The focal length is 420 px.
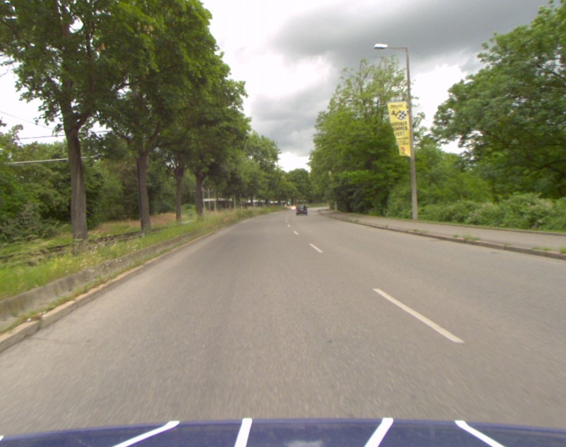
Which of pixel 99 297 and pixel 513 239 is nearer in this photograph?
pixel 99 297

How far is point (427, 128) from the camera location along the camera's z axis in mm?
40552

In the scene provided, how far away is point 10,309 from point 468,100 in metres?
33.4

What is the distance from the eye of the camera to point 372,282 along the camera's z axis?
8542 mm

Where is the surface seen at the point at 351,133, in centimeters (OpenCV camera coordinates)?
(654, -892, 4163)

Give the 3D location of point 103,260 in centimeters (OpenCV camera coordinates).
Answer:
(-444, 91, 992)

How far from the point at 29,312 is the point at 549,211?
685 inches

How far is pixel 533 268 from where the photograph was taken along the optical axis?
9.59 meters

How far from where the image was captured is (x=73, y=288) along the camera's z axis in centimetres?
733

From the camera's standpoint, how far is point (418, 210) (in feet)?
89.2

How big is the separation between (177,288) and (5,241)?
28350 mm

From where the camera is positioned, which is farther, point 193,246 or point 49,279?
point 193,246

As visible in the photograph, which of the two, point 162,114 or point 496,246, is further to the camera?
point 162,114

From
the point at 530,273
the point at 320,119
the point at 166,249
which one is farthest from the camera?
the point at 320,119

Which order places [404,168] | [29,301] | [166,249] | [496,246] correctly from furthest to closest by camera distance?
[404,168] → [166,249] → [496,246] → [29,301]

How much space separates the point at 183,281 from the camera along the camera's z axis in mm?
9589

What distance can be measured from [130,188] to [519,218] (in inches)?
1952

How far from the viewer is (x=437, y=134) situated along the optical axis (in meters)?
33.3

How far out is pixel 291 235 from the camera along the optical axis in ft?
70.3

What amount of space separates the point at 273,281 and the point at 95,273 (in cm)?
382

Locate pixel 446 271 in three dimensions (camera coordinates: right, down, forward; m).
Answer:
(3.58, 1.06, 9.65)

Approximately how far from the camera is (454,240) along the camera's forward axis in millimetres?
15590

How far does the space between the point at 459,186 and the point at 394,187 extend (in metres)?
16.1
